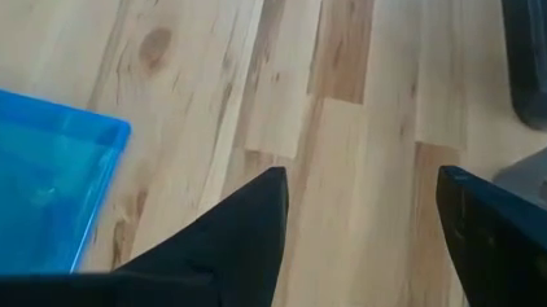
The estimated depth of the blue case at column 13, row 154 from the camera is 24 centimetres.
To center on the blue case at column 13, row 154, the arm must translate left.
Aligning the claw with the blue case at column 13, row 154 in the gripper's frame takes 19 centimetres left and 5 centimetres down.
